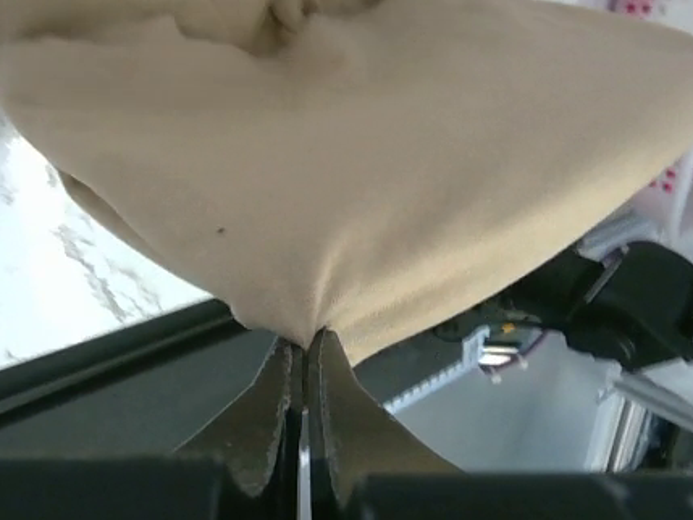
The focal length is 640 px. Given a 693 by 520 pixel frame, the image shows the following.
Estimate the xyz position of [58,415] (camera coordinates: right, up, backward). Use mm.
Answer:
(-142, -77, -303)

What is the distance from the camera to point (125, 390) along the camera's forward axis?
325 millimetres

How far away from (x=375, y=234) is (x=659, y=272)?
0.373 meters

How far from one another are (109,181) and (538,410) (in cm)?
62.8

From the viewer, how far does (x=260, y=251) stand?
152 millimetres

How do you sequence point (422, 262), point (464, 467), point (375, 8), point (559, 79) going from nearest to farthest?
point (422, 262)
point (559, 79)
point (375, 8)
point (464, 467)

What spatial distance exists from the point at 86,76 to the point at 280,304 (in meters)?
0.138

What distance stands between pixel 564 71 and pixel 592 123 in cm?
2.6

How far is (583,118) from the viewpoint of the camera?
0.218 meters

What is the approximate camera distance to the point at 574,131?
0.703 feet

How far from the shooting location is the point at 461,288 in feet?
0.604

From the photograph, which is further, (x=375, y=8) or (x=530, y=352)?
(x=530, y=352)

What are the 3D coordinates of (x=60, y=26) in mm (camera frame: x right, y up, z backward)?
(-113, 92, -244)

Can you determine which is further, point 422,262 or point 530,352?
point 530,352

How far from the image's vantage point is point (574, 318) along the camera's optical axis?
0.488 meters

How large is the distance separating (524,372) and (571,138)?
47.7 cm

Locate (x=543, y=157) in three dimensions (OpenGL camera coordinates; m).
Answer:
(0.063, 0.033, -0.205)

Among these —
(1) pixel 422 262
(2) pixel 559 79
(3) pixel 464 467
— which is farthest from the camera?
(3) pixel 464 467

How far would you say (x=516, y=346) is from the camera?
0.605 m

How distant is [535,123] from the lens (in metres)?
0.213

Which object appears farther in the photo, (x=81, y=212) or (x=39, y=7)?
(x=81, y=212)

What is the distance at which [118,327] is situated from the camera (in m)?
0.312

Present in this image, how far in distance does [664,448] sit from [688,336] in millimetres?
718
